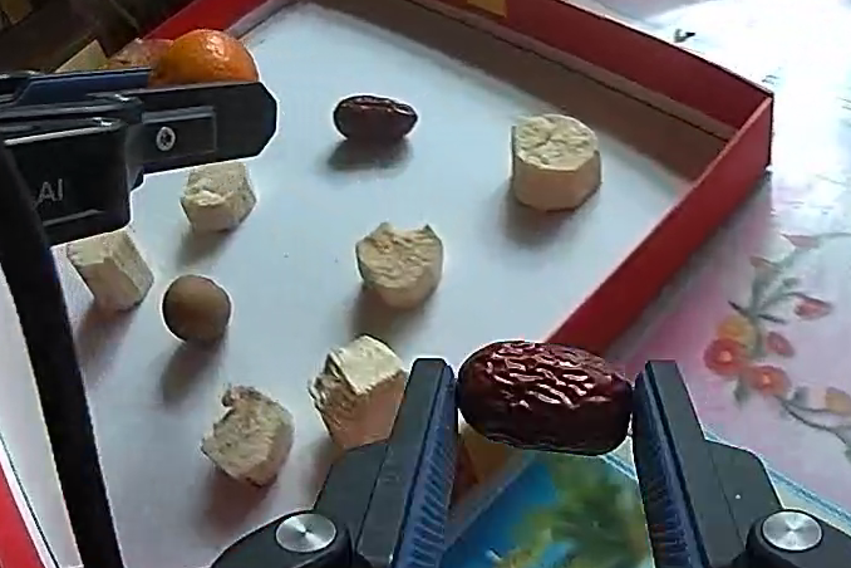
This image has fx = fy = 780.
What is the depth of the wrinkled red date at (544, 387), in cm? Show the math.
Physical size ~ 1.7 cm
Edges: (538, 449), (550, 343)
Apparent size = sqrt((550 - 538)**2 + (449 - 343)**2) = 107 px
Distance = focal length * physical size / apparent size = 780 * 1.7 / 107 = 12.4 cm
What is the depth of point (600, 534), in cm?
17.7
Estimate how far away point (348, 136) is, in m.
0.282
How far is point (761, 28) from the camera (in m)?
0.310
